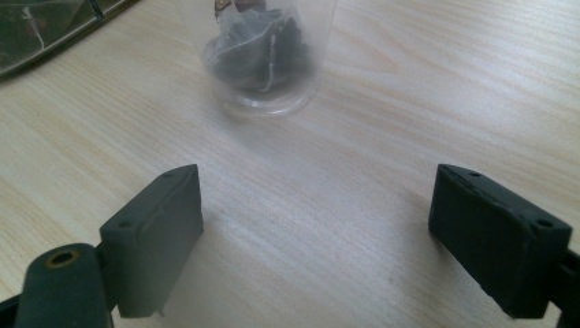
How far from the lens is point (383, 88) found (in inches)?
5.34

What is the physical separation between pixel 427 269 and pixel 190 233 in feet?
0.251

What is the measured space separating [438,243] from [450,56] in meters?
0.095

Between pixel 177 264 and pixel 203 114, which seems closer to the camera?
pixel 177 264

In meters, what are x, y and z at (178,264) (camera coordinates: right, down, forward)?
(-0.029, 0.026, 0.077)

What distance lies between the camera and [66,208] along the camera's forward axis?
0.109 m

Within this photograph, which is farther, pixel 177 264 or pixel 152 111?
pixel 152 111

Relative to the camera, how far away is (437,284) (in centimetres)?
9.6

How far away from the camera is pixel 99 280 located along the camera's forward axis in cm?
5.1

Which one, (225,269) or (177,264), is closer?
(177,264)

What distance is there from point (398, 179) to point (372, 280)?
0.129 ft

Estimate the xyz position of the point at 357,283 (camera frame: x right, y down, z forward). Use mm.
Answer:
(22, 39, 96)

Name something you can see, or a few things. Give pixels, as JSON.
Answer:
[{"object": "clear plastic cup", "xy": [264, 56]}]

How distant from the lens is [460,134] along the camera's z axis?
4.86 inches

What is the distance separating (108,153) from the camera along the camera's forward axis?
12.0cm

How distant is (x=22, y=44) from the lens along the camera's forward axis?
0.439 ft

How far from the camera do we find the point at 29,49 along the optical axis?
0.137 m
